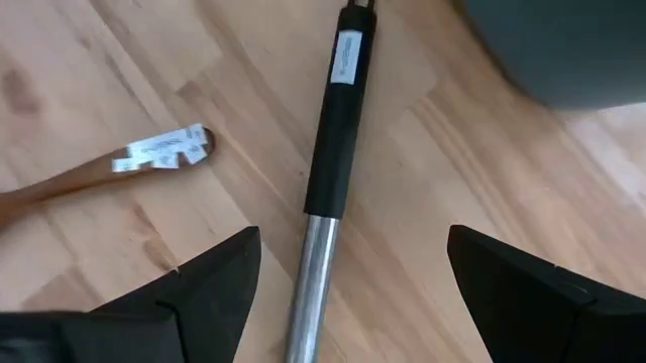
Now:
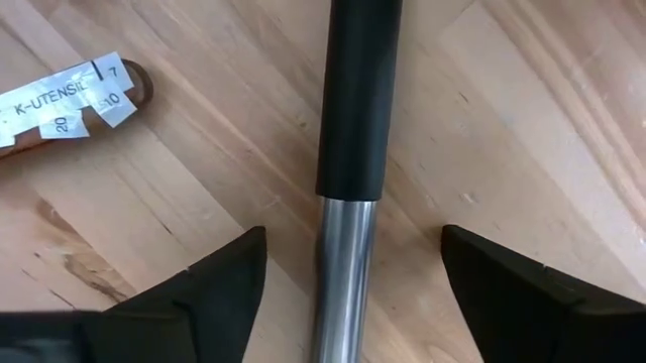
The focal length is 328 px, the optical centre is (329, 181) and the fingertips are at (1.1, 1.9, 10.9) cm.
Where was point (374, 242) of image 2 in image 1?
[338, 246]
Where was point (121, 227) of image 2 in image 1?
[182, 226]
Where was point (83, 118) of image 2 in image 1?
[177, 157]
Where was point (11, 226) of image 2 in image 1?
[117, 219]
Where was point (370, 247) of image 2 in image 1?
[335, 248]
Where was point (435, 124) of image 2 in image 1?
[382, 180]
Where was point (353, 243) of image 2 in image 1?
[324, 244]
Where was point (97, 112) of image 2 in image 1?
[185, 155]
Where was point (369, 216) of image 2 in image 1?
[336, 228]
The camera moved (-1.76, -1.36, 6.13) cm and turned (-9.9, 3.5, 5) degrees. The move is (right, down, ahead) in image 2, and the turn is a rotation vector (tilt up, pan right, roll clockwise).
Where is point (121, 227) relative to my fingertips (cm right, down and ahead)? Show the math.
In image 1: (182, 226)
Lens distortion: small
Corrected for the turn = (182, 226) rotated by (9.9, -3.5, -5) degrees = (161, 183)
Disparity in y = 183 − 227 = -44 px
Pixels from centre = 183 − 181 = 2 px
Depth = (focal length × move down − pixels from centre × move ahead) / disparity = (328 × (-1.36) − 2 × 6.13) / (-44) = (-446.08 − 12.26) / (-44) = -458.34 / (-44) = 10.4 cm
Right of the camera = (x − centre x) × depth / focal length = (121 − 329) × 10.4 / 328 = -6.6 cm
Down from the camera = (y − centre y) × depth / focal length = (227 − 181) × 10.4 / 328 = 1.5 cm
Offset = (right, down, depth) − fingertips = (-6.6, 1.5, 10.4) − (1.1, 1.9, 10.9) = (-7.7, -0.4, -0.5) cm
Between the fingers? no
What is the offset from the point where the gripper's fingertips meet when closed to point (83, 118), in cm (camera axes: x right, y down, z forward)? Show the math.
In image 1: (177, 157)
Lens distortion: small
Corrected for the turn = (177, 157) rotated by (9.9, -3.5, -5) degrees = (144, 112)
Disparity in x = 144 − 83 = 61 px
Pixels from centre = 144 − 329 = -185 px
Depth = (focal length × move right − pixels from centre × move ahead) / disparity = (328 × (-1.76) − (-185) × 6.13) / 61 = (-577.28 − (-1134.05)) / 61 = 556.77 / 61 = 9.1 cm
Right of the camera = (x − centre x) × depth / focal length = (83 − 329) × 9.1 / 328 = -6.8 cm
Down from the camera = (y − centre y) × depth / focal length = (118 − 181) × 9.1 / 328 = -1.7 cm
Offset = (right, down, depth) − fingertips = (-6.8, -1.7, 9.1) − (1.1, 1.9, 10.9) = (-7.9, -3.6, -1.8) cm
Between the fingers? no
